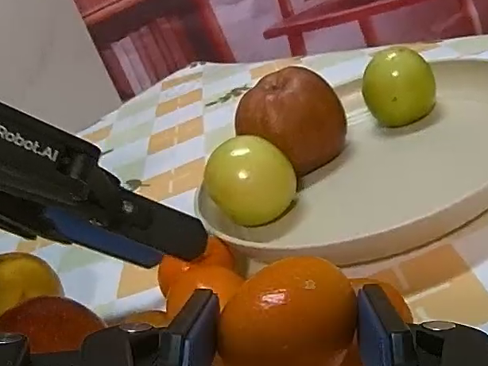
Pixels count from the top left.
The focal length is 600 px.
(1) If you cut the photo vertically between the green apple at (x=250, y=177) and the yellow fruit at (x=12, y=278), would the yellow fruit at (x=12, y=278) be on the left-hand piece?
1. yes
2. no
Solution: 1
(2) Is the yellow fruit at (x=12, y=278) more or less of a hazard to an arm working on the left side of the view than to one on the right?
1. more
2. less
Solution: 1
